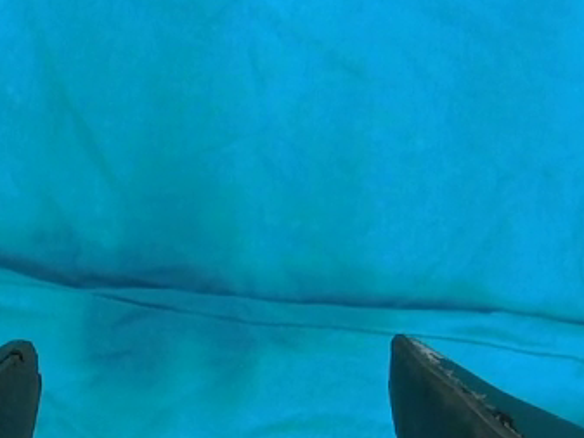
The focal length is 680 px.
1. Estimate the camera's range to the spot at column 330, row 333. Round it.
Around 0.21 m.
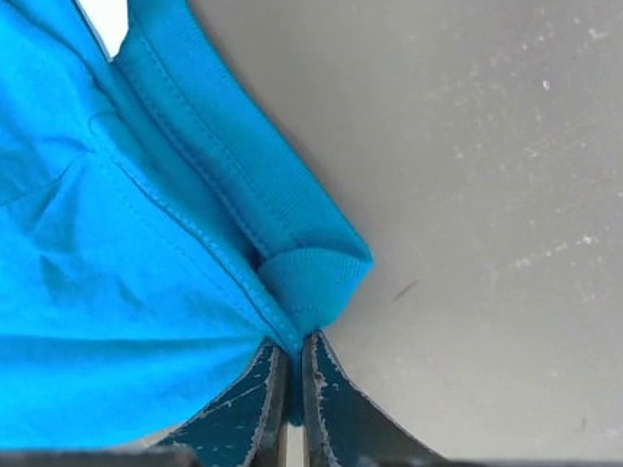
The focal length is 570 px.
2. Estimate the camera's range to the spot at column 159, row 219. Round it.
Around 0.15 m.
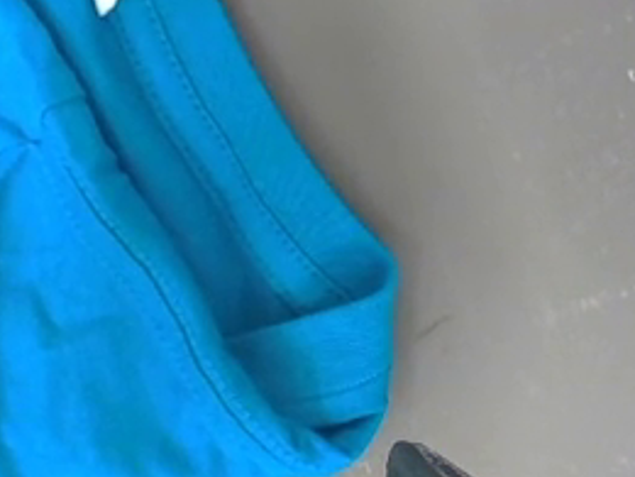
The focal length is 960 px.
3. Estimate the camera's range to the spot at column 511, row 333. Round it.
Around 0.20 m.
